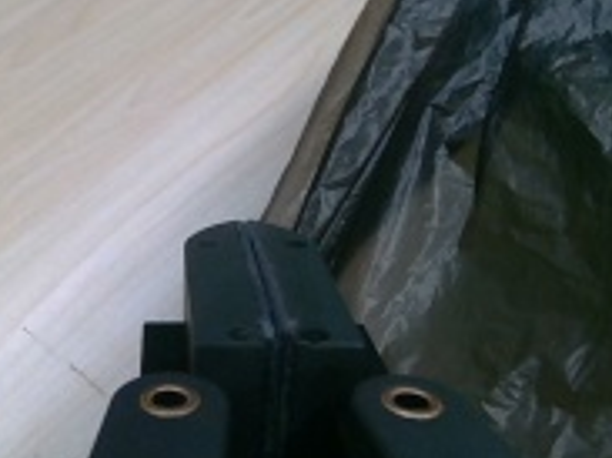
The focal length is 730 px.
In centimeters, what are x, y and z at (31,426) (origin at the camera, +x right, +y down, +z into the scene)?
(-10.4, 7.5, 26.1)

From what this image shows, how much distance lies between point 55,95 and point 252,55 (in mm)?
112

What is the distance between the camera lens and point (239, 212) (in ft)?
1.114

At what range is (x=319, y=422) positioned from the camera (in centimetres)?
8.5

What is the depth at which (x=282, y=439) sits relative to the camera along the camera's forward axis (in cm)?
8.5

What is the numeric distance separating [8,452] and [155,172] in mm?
149

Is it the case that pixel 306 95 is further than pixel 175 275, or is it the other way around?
pixel 306 95

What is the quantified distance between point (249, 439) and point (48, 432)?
205 millimetres

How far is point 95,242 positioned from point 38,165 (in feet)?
0.184

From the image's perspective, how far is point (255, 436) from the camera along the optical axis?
8.4 cm

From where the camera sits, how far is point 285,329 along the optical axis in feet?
0.283

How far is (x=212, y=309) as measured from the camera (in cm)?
9.1

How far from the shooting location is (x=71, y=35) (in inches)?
15.71

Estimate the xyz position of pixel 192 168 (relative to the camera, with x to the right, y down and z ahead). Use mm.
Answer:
(-56, -29, 351)

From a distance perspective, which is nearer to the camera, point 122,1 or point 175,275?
point 175,275

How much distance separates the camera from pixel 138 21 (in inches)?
16.26

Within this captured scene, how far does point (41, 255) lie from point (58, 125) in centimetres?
8.1

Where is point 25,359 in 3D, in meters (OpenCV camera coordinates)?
(-0.112, 0.053, 0.277)

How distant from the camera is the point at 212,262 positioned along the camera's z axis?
111 millimetres

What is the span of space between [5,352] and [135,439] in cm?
23.8
